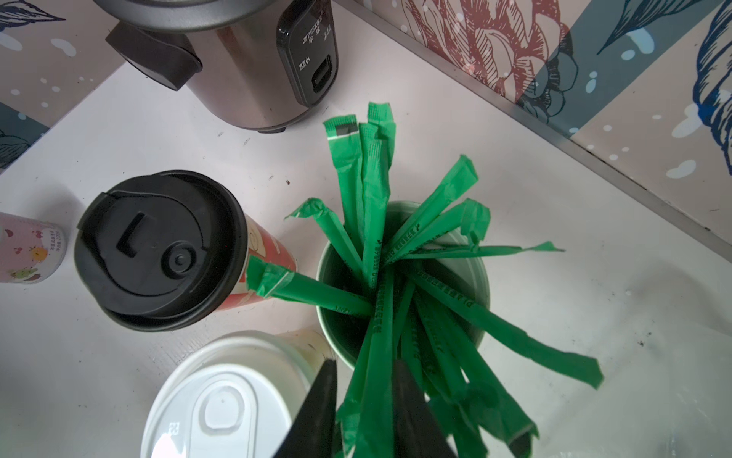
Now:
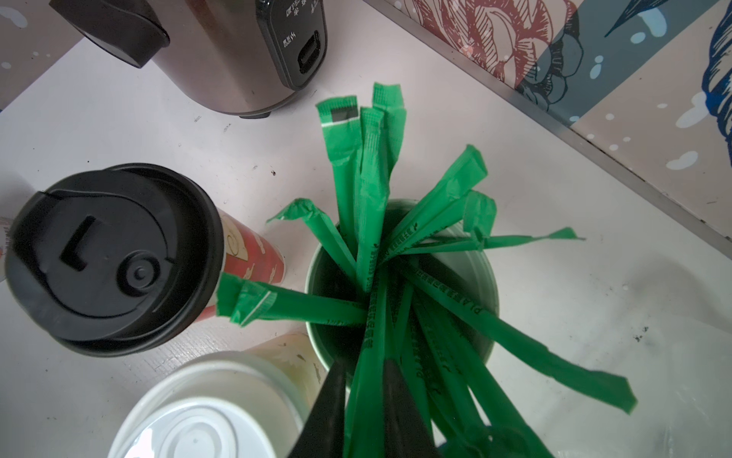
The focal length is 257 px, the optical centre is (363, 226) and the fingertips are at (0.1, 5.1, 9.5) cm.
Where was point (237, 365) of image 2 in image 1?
[258, 341]
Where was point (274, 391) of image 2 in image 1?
[288, 364]
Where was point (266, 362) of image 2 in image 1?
[282, 341]
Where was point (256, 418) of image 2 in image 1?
[273, 383]
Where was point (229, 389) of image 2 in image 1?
[251, 359]
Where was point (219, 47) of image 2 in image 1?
[243, 71]
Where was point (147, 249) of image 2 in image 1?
[186, 239]
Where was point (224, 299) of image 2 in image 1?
[251, 276]
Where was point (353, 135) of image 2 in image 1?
[354, 146]
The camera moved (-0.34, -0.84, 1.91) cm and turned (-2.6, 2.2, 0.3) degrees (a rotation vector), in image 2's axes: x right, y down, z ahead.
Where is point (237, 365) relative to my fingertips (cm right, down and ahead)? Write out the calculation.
Match in image 1: (258, 341)
Lens distortion: small
Without the rotation = (258, 341) rotated by (2.6, -2.2, -0.3) degrees = (249, 330)
Shift in y = 330 - 365 = -35 px
Pixels from centre = 330 - 226 = 104 px
Depth = (focal length × move down - pixels from centre × move ahead) / shift = (257 × (-0.84) - 104 × 1.91) / (-35) = (-215.88 - 198.64) / (-35) = -414.52 / (-35) = 11.8 cm
Right of the camera ≈ -5.9 cm
Down from the camera ≈ 5.9 cm
Offset = (right, down, depth) - fingertips = (-5.9, 5.9, 11.8) - (0.1, 5.1, 9.5) = (-6.0, 0.8, 2.3) cm
If I closed now, would that point be between the fingertips? no
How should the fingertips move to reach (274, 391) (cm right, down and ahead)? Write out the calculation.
Match in image 1: (288, 364)
Lens distortion: small
Without the rotation = (288, 364) rotated by (2.6, -2.2, -0.3) degrees = (280, 351)
Shift in y = 351 - 391 = -40 px
Pixels from centre = 351 - 226 = 125 px
Depth = (focal length × move down - pixels from centre × move ahead) / shift = (257 × (-0.84) - 125 × 1.91) / (-40) = (-215.88 - 238.75) / (-40) = -454.63 / (-40) = 11.4 cm
Right of the camera ≈ -4.0 cm
Down from the camera ≈ 6.8 cm
Offset = (right, down, depth) - fingertips = (-4.0, 6.8, 11.4) - (0.1, 5.1, 9.5) = (-4.1, 1.7, 1.9) cm
If I closed now, would that point be between the fingertips? no
